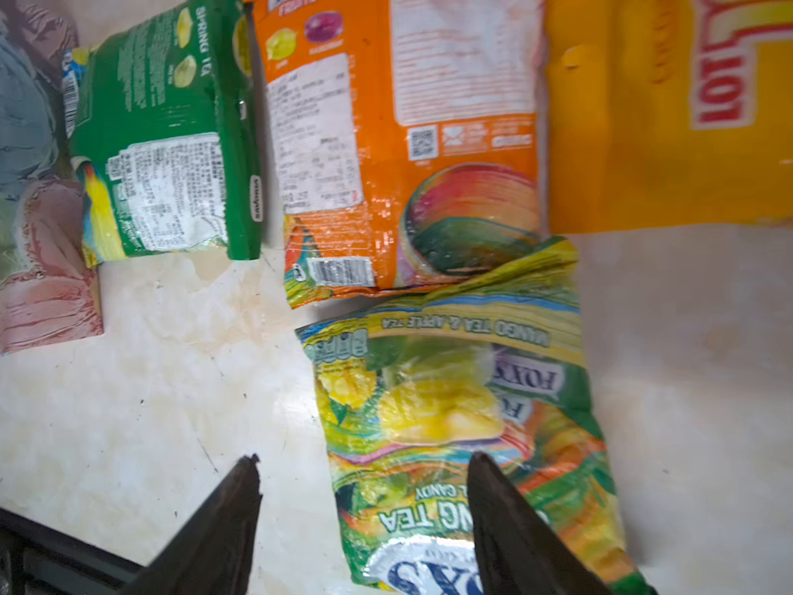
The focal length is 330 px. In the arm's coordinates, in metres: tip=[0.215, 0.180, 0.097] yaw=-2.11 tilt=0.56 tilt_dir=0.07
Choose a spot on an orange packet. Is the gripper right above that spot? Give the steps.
Orange packet: at (402, 89)
Spot straight below the gripper: (397, 405)
Gap right in the image ≈ 0.004 m
Gap up in the image ≈ 0.122 m
Image right, in the arm's axes = (cos(yaw), sin(yaw)) = (cos(-2.11), sin(-2.11)) = (-0.513, -0.858)
Image up, in the arm's axes = (-sin(yaw), cos(yaw)) = (0.858, -0.513)
Move = gap right × image right + gap up × image up = 0.004 × (-0.513, -0.858) + 0.122 × (0.858, -0.513) = (0.103, -0.066) m
Goal = tip + move = (0.215, 0.180) + (0.103, -0.066) = (0.318, 0.114) m
Distance to move = √(0.103² + (-0.066)²) = 0.122 m
Lined up (within 0.02 m)? 0.122 ≥ 0.02, so no
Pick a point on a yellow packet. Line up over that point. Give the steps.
Yellow packet: at (700, 93)
Spot straight below the gripper: (397, 405)
Gap right in the image ≈ 0.094 m
Gap up in the image ≈ 0.100 m
Image right, in the arm's axes = (cos(yaw), sin(yaw)) = (cos(-2.11), sin(-2.11)) = (-0.513, -0.858)
Image up, in the arm's axes = (-sin(yaw), cos(yaw)) = (0.858, -0.513)
Move = gap right × image right + gap up × image up = 0.094 × (-0.513, -0.858) + 0.100 × (0.858, -0.513) = (0.038, -0.132) m
Goal = tip + move = (0.215, 0.180) + (0.038, -0.132) = (0.253, 0.048) m
Distance to move = √(0.038² + (-0.132)²) = 0.137 m
Lined up already (within 0.02 m)? 0.137 ≥ 0.02, so no
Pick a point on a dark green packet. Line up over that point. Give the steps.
Dark green packet: at (158, 91)
Spot straight below the gripper: (397, 405)
Gap right in the image ≈ -0.129 m
Gap up in the image ≈ 0.144 m
Image right, in the arm's axes = (cos(yaw), sin(yaw)) = (cos(-2.11), sin(-2.11)) = (-0.513, -0.858)
Image up, in the arm's axes = (-sin(yaw), cos(yaw)) = (0.858, -0.513)
Move = gap right × image right + gap up × image up = -0.129 × (-0.513, -0.858) + 0.144 × (0.858, -0.513) = (0.190, 0.037) m
Goal = tip + move = (0.215, 0.180) + (0.190, 0.037) = (0.405, 0.217) m
Distance to move = √(0.190² + 0.037²) = 0.194 m
Lined up already (within 0.02 m)? 0.194 ≥ 0.02, so no
